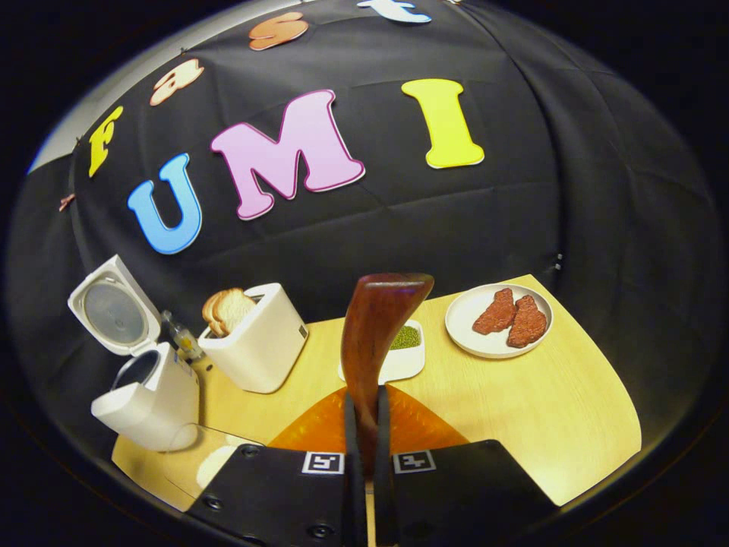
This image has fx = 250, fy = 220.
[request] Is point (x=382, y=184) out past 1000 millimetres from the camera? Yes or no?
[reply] No.
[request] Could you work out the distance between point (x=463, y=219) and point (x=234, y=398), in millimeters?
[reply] 712 millimetres.
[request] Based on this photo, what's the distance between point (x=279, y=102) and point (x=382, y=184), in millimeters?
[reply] 376 millimetres.
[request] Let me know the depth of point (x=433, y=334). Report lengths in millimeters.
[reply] 408 millimetres.
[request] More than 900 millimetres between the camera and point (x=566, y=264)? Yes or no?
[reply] No.
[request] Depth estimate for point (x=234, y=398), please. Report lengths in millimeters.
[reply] 397 millimetres.
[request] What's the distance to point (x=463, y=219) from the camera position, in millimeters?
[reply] 566 millimetres.
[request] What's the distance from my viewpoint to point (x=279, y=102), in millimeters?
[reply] 442 millimetres.
